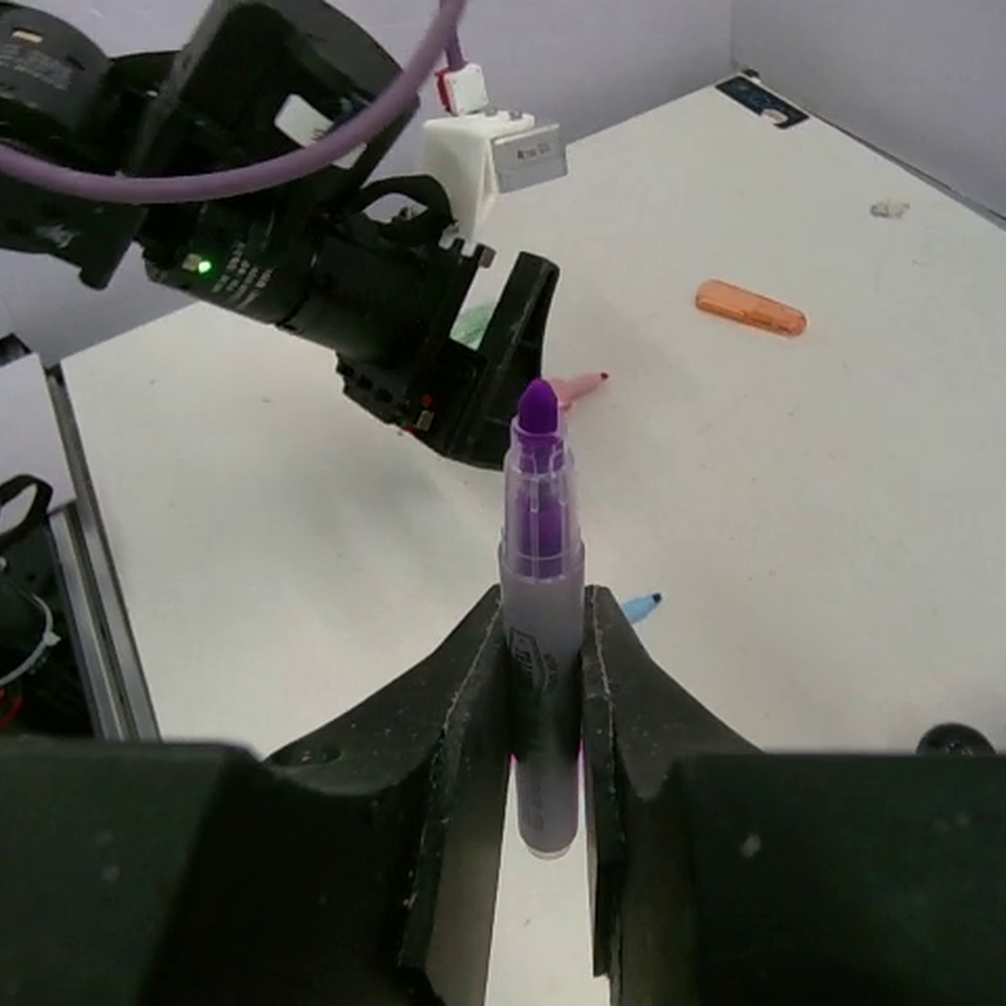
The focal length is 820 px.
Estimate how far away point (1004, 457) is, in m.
0.517
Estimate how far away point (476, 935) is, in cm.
9.2
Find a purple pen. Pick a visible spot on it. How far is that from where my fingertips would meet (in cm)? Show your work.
Where the fingertips would meet: pixel (550, 606), depth ≈ 14.9 cm
Purple pen: pixel (539, 539), depth ≈ 10.1 cm
Ahead = object depth − fingertip depth = 10.1 − 14.9 = -4.8 cm
Right of the fingertips ≈ 0.1 cm
Down from the fingertips ≈ -1.4 cm
Total distance = √(ahead² + right² + down²) = √((-4.8)² + 0.1² + (-1.4)²) = 5.0 cm
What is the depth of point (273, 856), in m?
0.041
